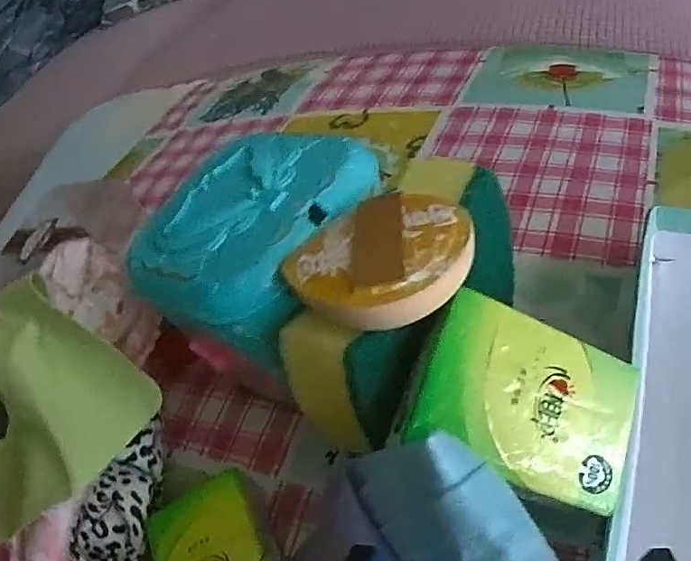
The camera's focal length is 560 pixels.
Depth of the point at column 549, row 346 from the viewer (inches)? 5.7 in.
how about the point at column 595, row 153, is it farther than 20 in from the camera No.
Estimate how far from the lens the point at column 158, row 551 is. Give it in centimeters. That's 18.3 cm.
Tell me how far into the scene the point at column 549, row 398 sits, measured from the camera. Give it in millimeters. Roughly 137 mm from the viewpoint.
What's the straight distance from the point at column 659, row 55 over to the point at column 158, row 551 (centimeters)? Close to 41.4 cm.
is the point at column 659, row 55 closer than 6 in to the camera No.
